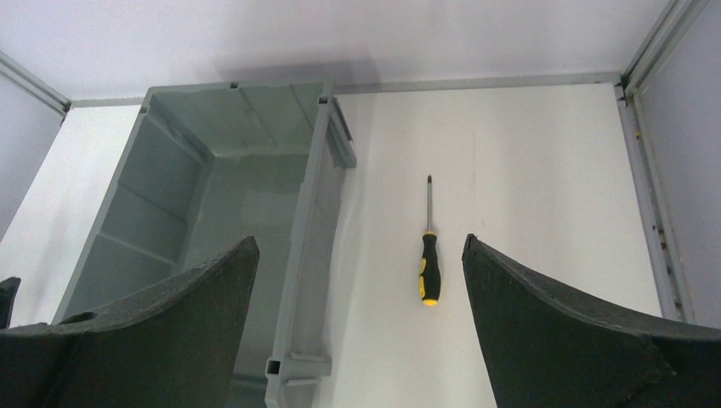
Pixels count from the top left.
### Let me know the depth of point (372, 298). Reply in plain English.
Looks like 51.9 centimetres.

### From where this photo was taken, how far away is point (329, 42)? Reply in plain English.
The camera is 60.5 centimetres from point (329, 42).

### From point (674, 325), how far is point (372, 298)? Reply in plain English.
About 46.8 centimetres, straight-line.

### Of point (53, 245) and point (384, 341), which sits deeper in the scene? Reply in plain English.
Point (53, 245) is the more distant one.

